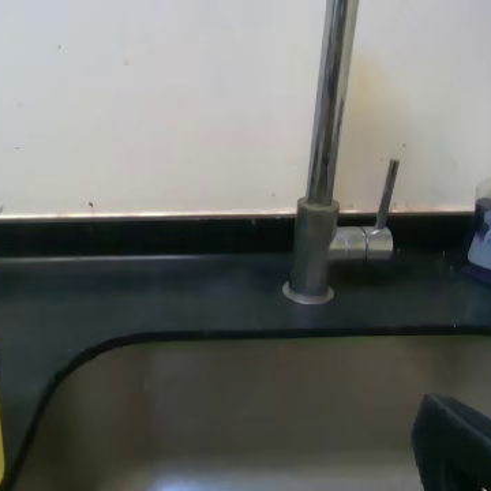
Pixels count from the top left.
Input: How far am I from the faucet at (322, 162), measured at the fingertips (cm)? No need to be exact. Number only.
Output: 33
